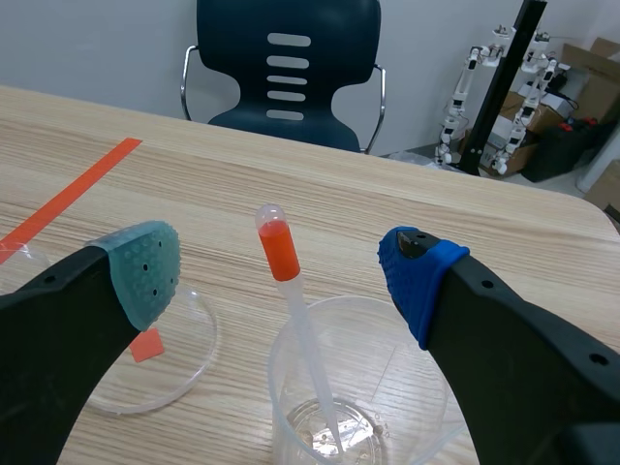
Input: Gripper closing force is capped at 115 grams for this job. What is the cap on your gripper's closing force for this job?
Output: 115 grams.
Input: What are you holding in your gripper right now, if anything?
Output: My gripper is open and isn't holding anything.
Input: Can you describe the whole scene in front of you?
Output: A light wood-grain table holds a clear container with an orange-banded plastic dropper standing in it, and a clear round dish to the left. Two dark gripper fingers, one with a teal tip cover and one with a blue one, reach in from the sides. Behind the table are a dark blue chair, a white robotic-looking device on a black post and some cardboard boxes.
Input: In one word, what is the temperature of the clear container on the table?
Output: Unknown; a photo can't show that.
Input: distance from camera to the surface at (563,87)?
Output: approx. 174.7 centimeters
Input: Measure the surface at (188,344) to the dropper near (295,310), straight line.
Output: approx. 13.0 centimeters
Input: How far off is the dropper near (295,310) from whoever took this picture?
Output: approx. 15.5 centimeters
